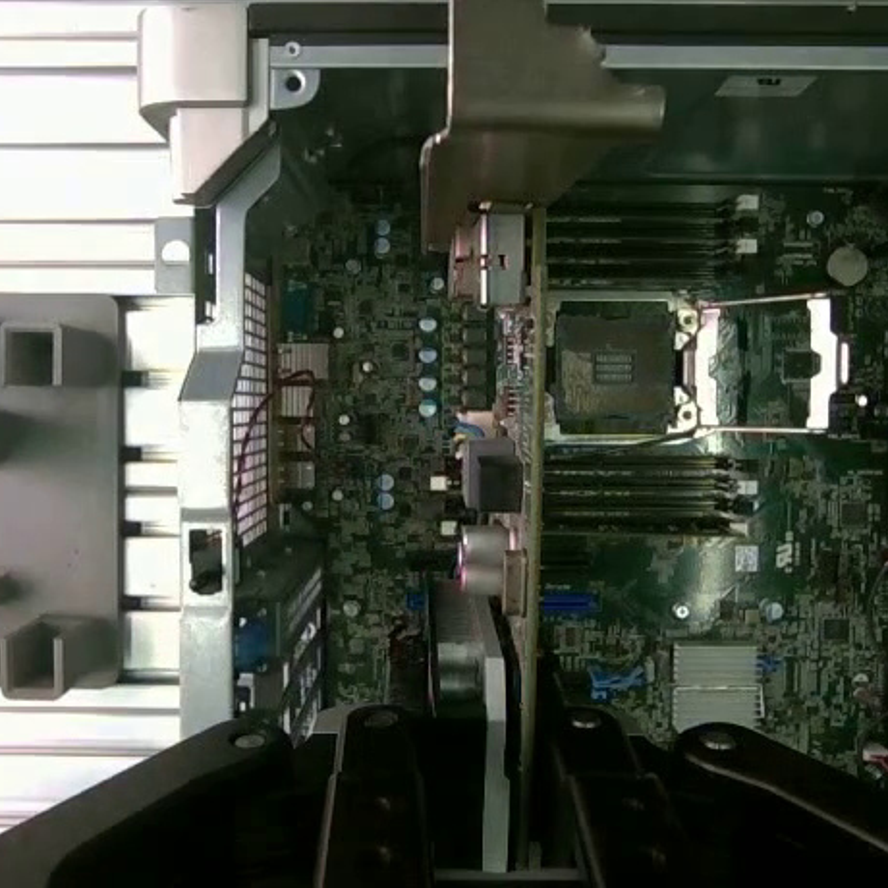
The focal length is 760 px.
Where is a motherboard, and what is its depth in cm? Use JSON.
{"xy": [717, 329], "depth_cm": 36.1}
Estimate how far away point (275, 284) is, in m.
0.350
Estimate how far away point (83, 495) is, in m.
0.397
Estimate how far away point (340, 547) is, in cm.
38.1
